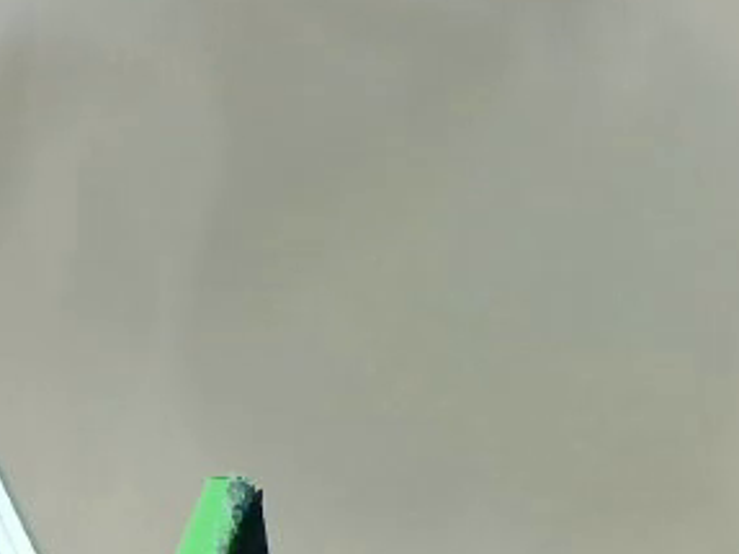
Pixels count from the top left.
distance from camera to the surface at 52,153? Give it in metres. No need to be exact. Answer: 0.41 metres
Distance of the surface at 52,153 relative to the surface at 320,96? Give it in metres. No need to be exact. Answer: 0.13 metres
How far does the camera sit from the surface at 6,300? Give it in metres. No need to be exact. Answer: 0.39 metres
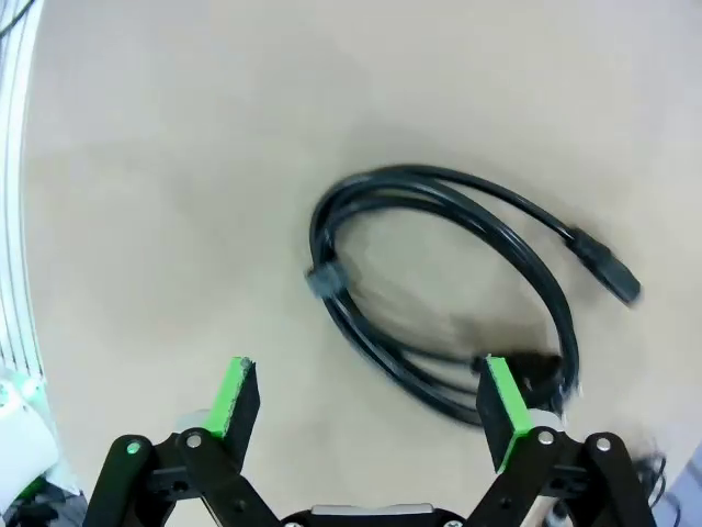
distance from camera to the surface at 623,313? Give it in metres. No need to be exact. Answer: 0.21 metres
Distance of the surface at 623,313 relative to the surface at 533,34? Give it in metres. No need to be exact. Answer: 0.17 metres
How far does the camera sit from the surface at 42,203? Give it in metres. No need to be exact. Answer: 0.19 metres
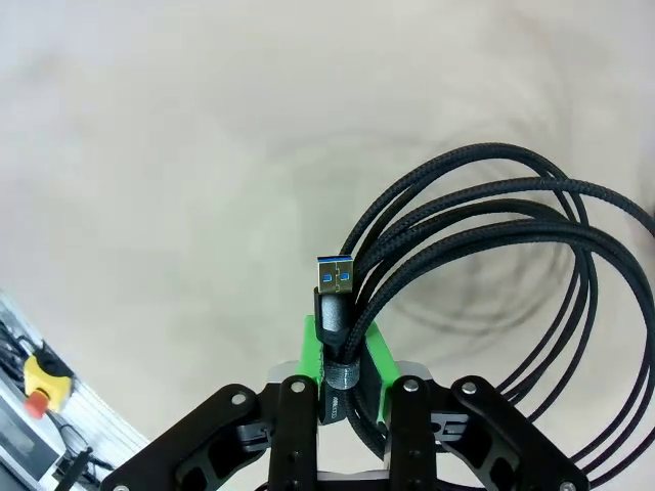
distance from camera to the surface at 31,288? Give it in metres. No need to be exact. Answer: 0.25 metres
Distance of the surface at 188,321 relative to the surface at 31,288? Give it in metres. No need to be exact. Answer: 0.17 metres
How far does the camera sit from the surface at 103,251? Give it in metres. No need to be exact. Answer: 0.22 metres
